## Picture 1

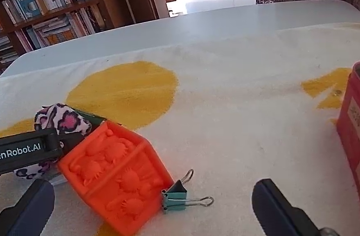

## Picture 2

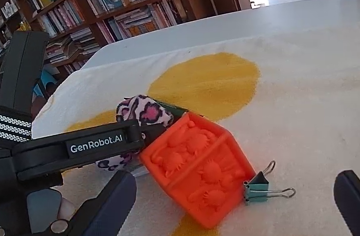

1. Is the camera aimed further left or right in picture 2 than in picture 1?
left
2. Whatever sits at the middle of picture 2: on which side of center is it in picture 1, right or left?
left
